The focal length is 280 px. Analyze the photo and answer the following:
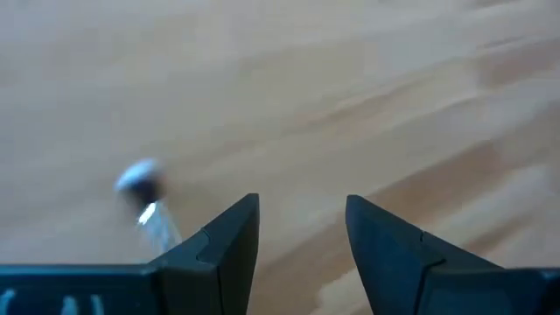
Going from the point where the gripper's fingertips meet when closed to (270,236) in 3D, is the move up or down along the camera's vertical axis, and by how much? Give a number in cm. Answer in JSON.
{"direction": "down", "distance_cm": 3.3}

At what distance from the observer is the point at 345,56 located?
250 mm

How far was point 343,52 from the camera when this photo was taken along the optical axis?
0.251 meters

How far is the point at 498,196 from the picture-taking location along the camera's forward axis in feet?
0.882

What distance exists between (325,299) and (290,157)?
10.4 cm

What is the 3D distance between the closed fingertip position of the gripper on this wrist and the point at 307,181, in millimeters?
104

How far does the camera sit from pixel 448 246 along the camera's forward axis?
6.8 cm

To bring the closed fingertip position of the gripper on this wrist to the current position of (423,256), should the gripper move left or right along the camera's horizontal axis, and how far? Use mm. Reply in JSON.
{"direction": "right", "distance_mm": 21}

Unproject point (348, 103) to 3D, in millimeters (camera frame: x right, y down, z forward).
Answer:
(56, -48, 240)

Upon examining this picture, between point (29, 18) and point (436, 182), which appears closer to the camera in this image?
point (29, 18)

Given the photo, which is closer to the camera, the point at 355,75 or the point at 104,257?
the point at 104,257

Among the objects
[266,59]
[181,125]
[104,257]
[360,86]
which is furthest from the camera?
[360,86]

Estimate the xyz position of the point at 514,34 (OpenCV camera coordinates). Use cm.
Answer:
(27.9, -15.2, 33.8)

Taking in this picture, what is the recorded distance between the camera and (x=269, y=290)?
0.188m

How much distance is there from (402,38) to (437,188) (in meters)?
0.149

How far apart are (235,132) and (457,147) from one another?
20.9 centimetres

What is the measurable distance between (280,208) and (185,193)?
0.216 feet

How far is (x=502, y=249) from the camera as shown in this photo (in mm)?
256

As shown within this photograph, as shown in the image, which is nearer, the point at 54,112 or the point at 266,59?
the point at 54,112

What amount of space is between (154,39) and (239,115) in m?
0.081

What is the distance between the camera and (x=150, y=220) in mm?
176

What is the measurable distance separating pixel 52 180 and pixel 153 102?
2.95 inches

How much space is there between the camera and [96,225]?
6.56 inches

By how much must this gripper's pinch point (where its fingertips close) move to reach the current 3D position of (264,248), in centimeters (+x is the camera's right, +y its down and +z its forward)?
(-2.2, 4.1, 8.3)

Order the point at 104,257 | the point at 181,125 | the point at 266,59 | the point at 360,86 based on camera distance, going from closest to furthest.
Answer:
the point at 104,257
the point at 181,125
the point at 266,59
the point at 360,86

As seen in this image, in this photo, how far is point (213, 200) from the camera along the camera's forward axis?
7.47 inches

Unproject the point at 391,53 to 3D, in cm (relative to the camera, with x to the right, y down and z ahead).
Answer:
(10.4, -10.2, 26.8)
